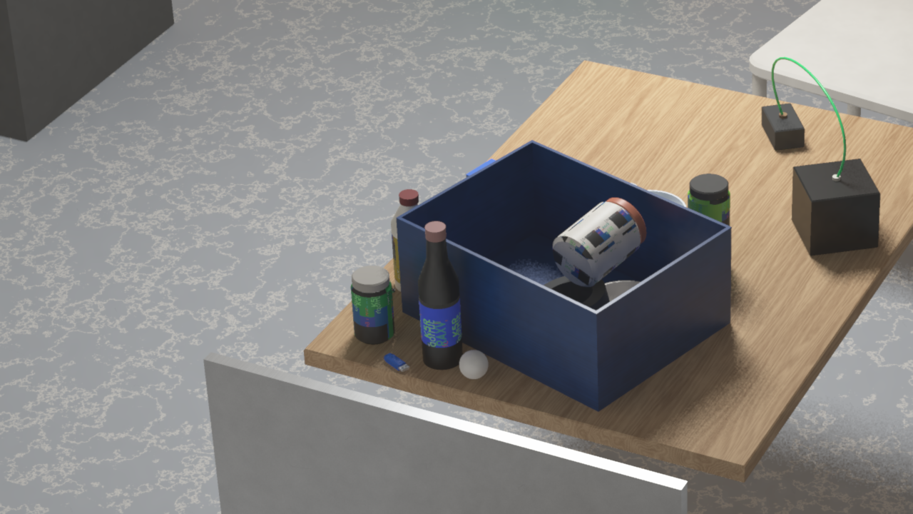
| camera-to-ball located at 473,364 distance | 3.96 m |
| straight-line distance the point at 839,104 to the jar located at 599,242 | 2.06 m |
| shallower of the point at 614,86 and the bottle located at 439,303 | The bottle located at 439,303 |
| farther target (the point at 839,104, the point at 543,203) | The point at 839,104 |
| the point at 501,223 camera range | 4.24 m |
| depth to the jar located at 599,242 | 3.97 m |
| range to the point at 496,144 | 5.83 m |
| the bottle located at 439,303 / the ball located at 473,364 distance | 0.10 m |
